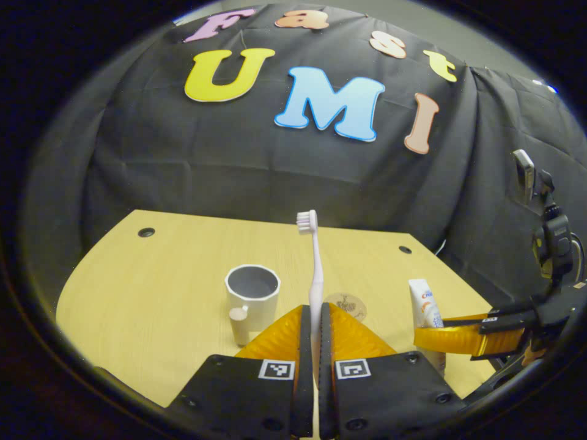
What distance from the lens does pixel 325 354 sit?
2.91 inches

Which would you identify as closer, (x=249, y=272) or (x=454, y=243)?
(x=249, y=272)

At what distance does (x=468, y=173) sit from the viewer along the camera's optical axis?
2.195 feet

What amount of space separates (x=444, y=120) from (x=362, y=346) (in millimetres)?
1086

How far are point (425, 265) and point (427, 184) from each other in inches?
17.52

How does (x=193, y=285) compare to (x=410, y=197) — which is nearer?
(x=193, y=285)

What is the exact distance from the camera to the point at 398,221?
0.887 metres

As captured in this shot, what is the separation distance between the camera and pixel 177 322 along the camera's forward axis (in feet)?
0.949

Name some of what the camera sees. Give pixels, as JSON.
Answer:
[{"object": "toothbrush", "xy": [316, 292]}]

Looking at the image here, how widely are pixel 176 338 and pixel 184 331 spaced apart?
2.8 cm

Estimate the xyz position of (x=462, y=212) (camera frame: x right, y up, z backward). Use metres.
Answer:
(0.870, 0.050, -0.733)

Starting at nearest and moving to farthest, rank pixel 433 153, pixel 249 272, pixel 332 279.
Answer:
pixel 249 272 < pixel 332 279 < pixel 433 153

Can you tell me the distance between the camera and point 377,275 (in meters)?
0.532

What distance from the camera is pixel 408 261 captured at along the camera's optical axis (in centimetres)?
65.2

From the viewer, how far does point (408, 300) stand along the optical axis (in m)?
0.448

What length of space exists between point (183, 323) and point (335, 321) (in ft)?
1.140

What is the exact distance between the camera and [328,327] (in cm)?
10.1

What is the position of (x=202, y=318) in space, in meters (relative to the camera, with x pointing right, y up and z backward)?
(-0.189, -0.223, -0.319)
